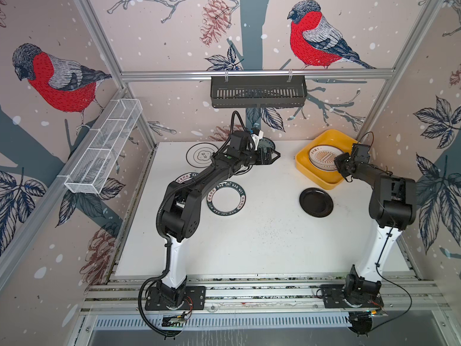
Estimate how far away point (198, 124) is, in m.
1.175
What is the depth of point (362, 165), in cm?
76.8
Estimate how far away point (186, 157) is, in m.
1.147
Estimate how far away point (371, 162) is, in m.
1.152
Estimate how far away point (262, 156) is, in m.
0.811
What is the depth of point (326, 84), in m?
1.004
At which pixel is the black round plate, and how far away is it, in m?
(314, 201), 0.968 m
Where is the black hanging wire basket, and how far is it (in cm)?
(242, 92), 107.8 cm
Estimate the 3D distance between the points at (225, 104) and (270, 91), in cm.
27.9
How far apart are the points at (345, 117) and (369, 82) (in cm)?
20.6
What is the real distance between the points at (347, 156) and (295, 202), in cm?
30.9
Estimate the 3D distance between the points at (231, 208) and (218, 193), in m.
0.099
